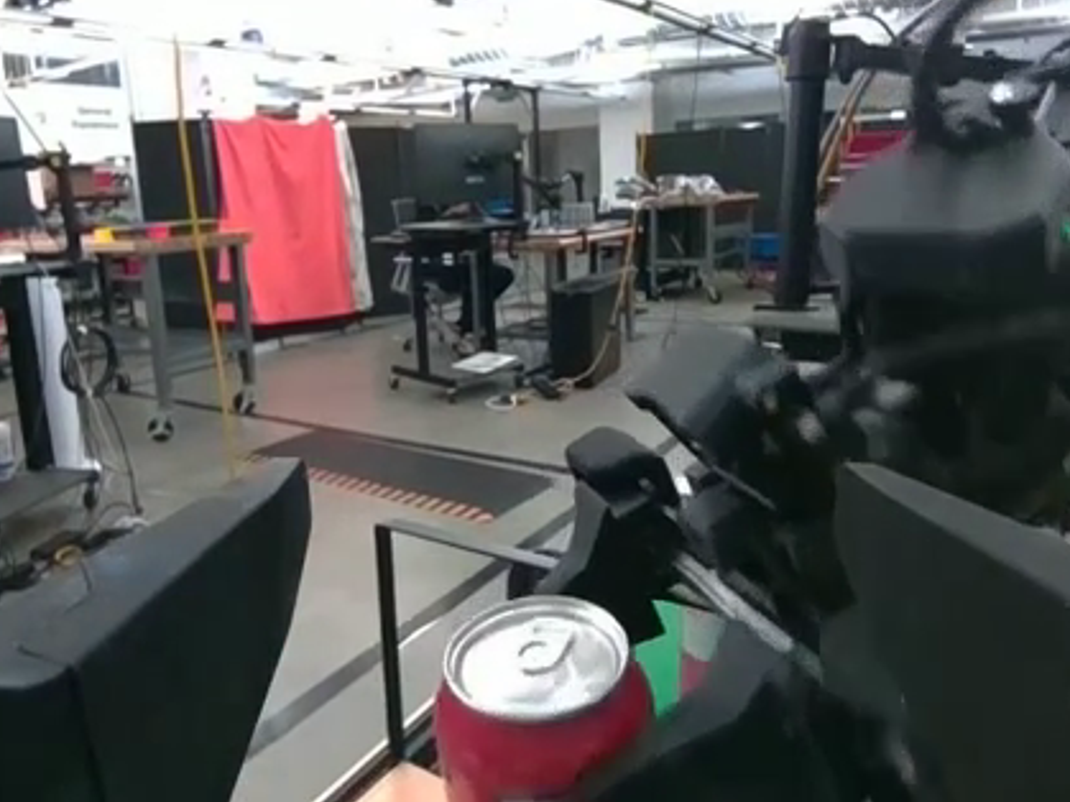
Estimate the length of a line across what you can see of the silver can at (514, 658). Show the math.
True size ~ 5.6 cm
Endpoints: (445, 658), (629, 658)
Size in the image = 629 - 445 = 184 px
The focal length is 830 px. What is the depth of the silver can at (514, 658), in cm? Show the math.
Distance from the camera = focal length * true size / size in the image = 830 * 5.6 / 184 = 25.3 cm
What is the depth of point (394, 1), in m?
5.506
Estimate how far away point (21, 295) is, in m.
3.095
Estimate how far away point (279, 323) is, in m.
5.620
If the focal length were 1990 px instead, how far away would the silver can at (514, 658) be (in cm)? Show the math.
Distance from the camera = focal length * true size / size in the image = 1990 * 5.6 / 184 = 60.6 cm
